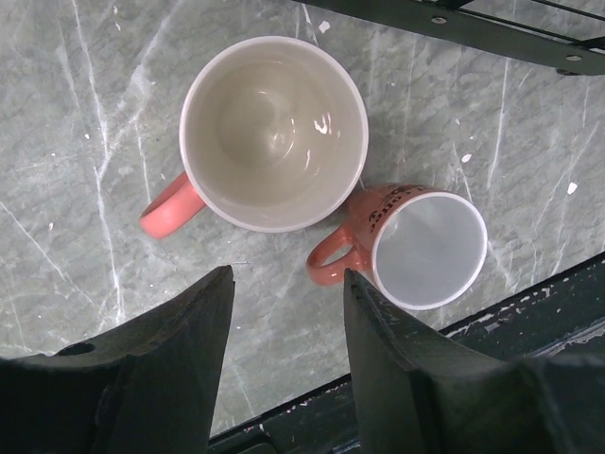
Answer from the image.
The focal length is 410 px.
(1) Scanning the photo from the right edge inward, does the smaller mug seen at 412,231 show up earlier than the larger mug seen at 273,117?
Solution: Yes
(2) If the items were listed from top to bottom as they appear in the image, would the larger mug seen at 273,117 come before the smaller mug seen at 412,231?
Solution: Yes
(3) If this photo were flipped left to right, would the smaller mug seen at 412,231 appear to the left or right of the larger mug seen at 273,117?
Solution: Left
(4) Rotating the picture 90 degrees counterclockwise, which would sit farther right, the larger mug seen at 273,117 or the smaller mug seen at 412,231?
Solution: The smaller mug
